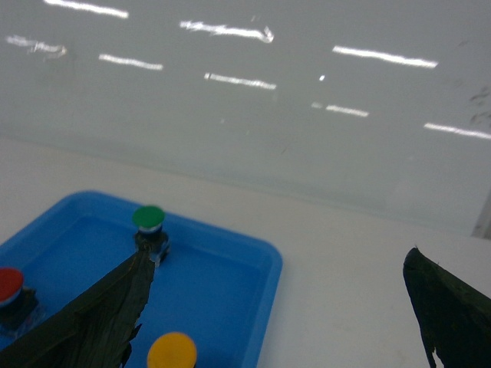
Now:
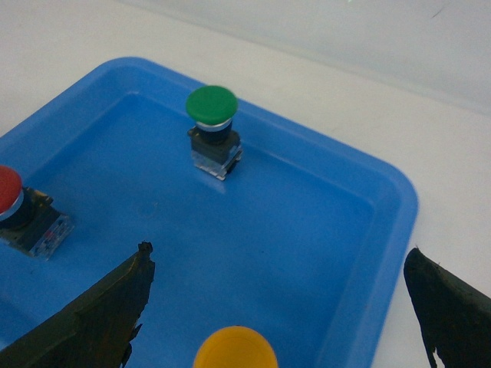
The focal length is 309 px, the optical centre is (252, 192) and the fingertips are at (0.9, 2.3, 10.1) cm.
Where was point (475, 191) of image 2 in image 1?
[322, 251]
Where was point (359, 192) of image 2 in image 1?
[249, 261]
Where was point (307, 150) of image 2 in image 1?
[214, 240]
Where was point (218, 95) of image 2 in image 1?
[152, 210]
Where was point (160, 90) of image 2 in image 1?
[108, 210]
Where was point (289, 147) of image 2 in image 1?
[203, 239]
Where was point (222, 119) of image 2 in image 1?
[155, 224]
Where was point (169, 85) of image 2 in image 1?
[115, 206]
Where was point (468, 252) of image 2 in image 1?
[320, 289]
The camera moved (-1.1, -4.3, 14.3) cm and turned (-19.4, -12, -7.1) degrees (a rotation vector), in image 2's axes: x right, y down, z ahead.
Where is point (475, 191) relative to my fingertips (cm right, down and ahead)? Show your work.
Same point in image 1: (322, 251)
Lens distortion: small
With the camera's turn undone = (322, 251) rotated by (19.4, 12, 7.1) degrees = (392, 159)
Parallax in x = 392 - 475 = -83 px
Pixels from centre = 392 - 252 = 140 px
Depth = (focal length · move right - pixels from centre · move ahead) / parallax = (309 · (-1.1) - 140 · 14.3) / (-83) = (-339.9 - 2002) / (-83) = -2341.9 / (-83) = 28.2 cm
Right of the camera = (x - centre x) · depth / focal length = (475 - 252) · 28.2 / 309 = 20.4 cm
Down from the camera = (y - centre y) · depth / focal length = (191 - 192) · 28.2 / 309 = -0.1 cm
From the fingertips = (right, down, depth) - fingertips = (20.4, -0.1, 28.2) - (0.9, 2.3, 10.1) = (19.5, -2.4, 18.1) cm
Between the fingers? no
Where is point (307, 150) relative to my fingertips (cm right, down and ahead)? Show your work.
Same point in image 1: (214, 240)
Lens distortion: small
With the camera's turn undone = (214, 240) rotated by (19.4, 12, 7.1) degrees = (280, 133)
Parallax in x = 280 - 307 = -27 px
Pixels from centre = 280 - 252 = 28 px
Depth = (focal length · move right - pixels from centre · move ahead) / parallax = (309 · (-1.1) - 28 · 14.3) / (-27) = (-339.9 - 400.4) / (-27) = -740.3 / (-27) = 27.4 cm
Right of the camera = (x - centre x) · depth / focal length = (307 - 252) · 27.4 / 309 = 4.9 cm
Down from the camera = (y - centre y) · depth / focal length = (150 - 192) · 27.4 / 309 = -3.7 cm
From the fingertips = (right, down, depth) - fingertips = (4.9, -3.7, 27.4) - (0.9, 2.3, 10.1) = (4.0, -6.0, 17.3) cm
Between the fingers? no
